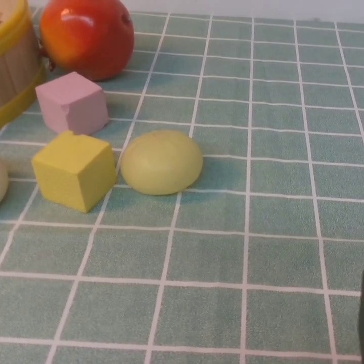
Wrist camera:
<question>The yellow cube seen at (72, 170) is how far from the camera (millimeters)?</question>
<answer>297 mm.</answer>
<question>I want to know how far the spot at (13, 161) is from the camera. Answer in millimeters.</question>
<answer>363 mm.</answer>
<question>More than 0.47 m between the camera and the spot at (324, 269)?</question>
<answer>No.</answer>
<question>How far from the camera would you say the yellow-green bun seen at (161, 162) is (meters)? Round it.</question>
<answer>0.31 m.</answer>
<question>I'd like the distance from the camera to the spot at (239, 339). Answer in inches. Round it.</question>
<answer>10 in.</answer>
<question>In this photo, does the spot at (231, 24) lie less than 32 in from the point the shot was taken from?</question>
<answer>Yes.</answer>
